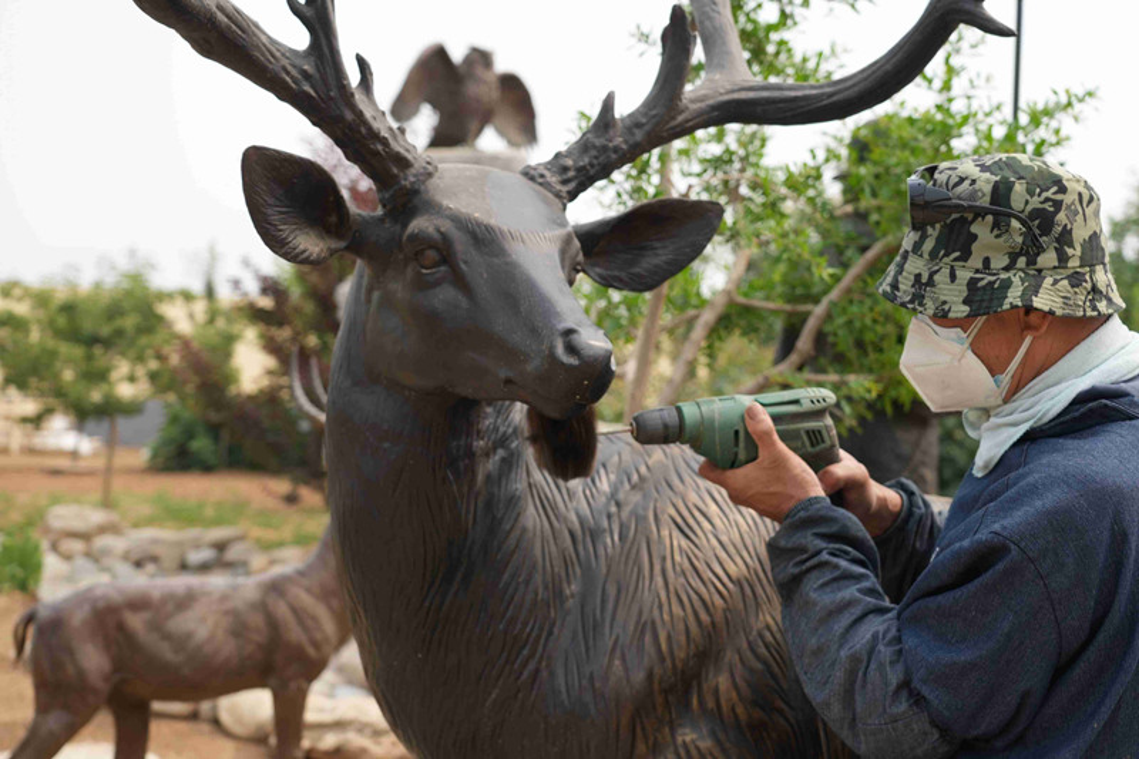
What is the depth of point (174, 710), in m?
7.453
